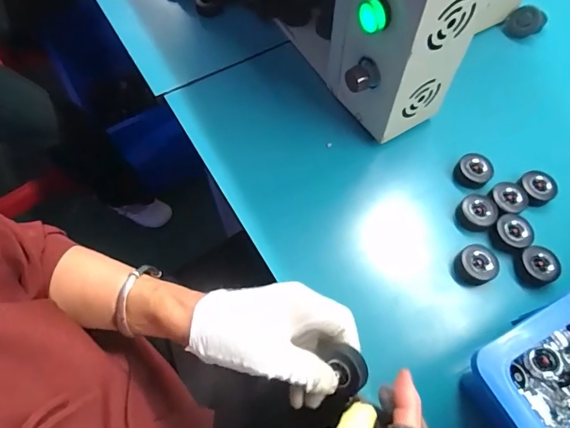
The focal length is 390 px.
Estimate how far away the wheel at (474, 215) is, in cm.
41.7
